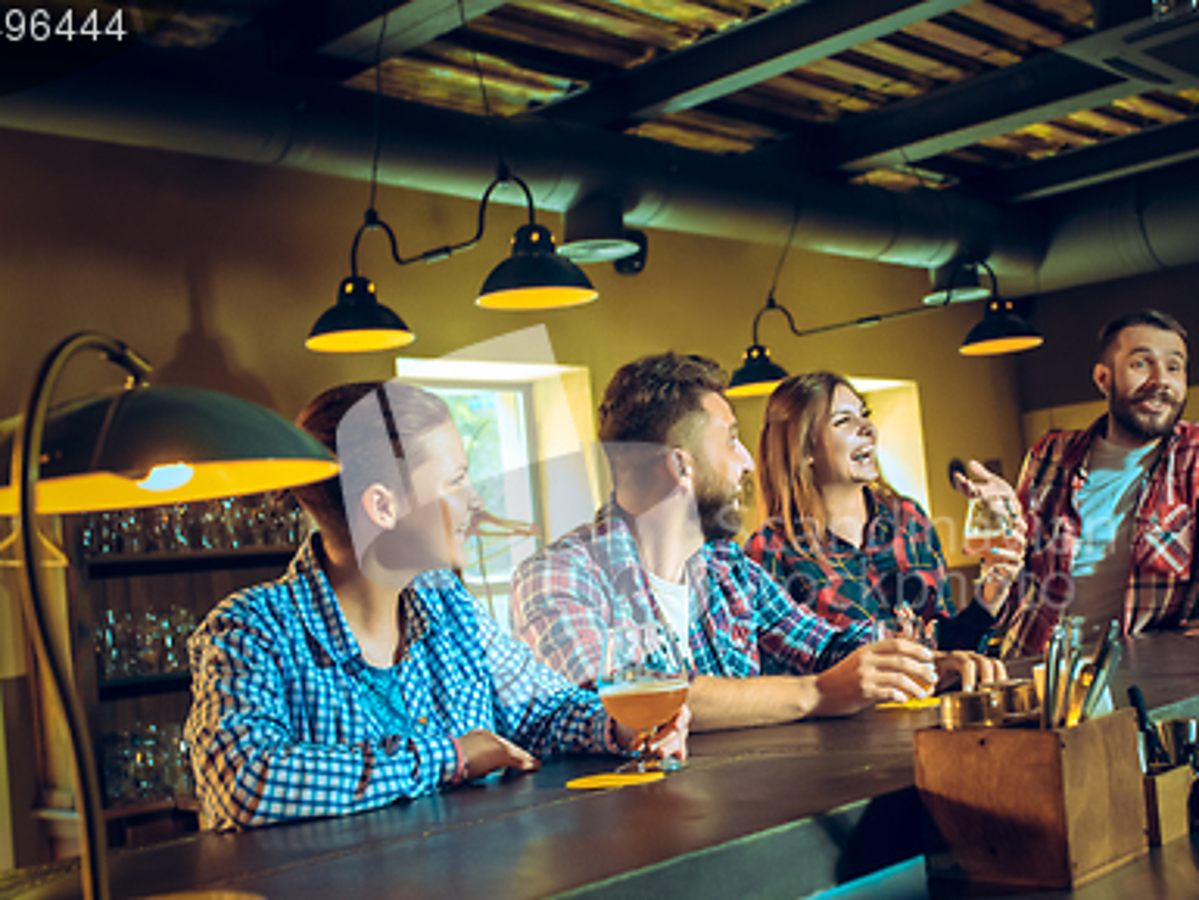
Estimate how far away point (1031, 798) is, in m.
1.262
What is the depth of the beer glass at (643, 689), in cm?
150.9
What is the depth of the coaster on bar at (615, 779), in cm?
150.0
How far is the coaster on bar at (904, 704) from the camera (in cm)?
202.3
